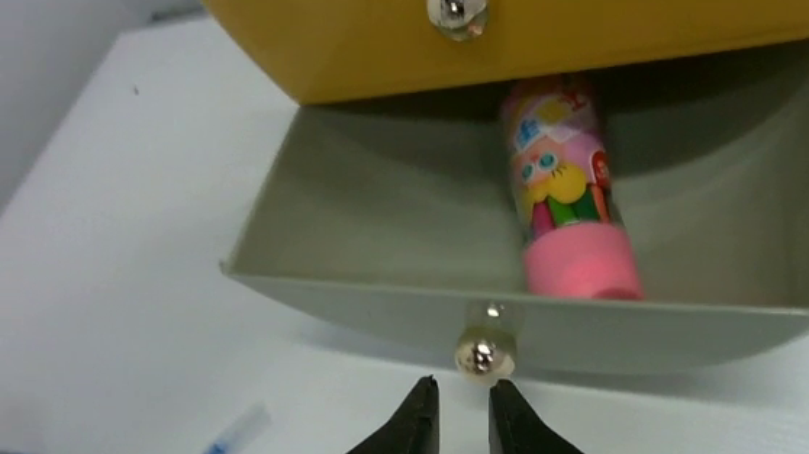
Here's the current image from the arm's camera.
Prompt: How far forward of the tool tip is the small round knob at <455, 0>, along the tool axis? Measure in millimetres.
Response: The remaining forward travel before the fingers are even with the small round knob at <455, 0> is 105 millimetres.

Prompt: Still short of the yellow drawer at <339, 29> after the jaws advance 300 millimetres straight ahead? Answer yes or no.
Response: No

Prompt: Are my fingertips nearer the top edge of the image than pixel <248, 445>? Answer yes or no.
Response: Yes.

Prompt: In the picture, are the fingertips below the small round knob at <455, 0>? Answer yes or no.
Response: Yes.

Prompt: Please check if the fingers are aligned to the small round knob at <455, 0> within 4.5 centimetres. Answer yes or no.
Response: No

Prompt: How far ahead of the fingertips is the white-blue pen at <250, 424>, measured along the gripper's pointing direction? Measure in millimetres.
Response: The forward offset of the white-blue pen at <250, 424> from the gripper's fingertips along the gripper's pointing direction is 81 millimetres.

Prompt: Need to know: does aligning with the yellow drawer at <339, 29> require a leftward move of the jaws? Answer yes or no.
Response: Yes

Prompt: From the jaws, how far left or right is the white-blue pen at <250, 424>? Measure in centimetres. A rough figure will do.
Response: Measured sideways from the fingers, the position of the white-blue pen at <250, 424> is 12 centimetres to the left.

